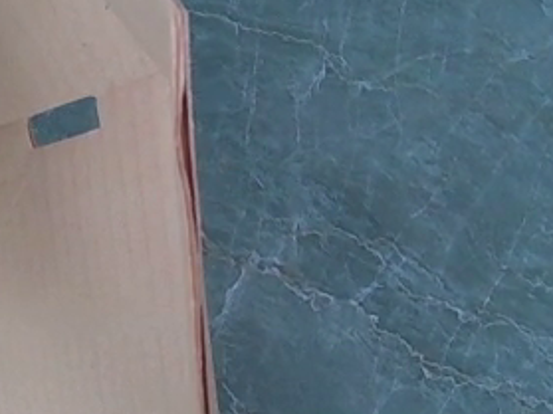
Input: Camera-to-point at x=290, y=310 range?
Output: 220 mm.
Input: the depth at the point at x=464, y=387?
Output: 227 mm.
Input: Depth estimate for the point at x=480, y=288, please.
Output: 231 mm.
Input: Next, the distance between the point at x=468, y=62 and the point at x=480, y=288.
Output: 67 mm.
